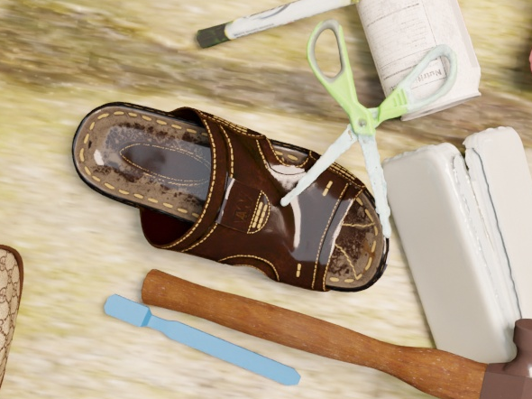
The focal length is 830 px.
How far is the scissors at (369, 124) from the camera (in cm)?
61.2
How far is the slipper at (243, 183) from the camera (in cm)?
64.3
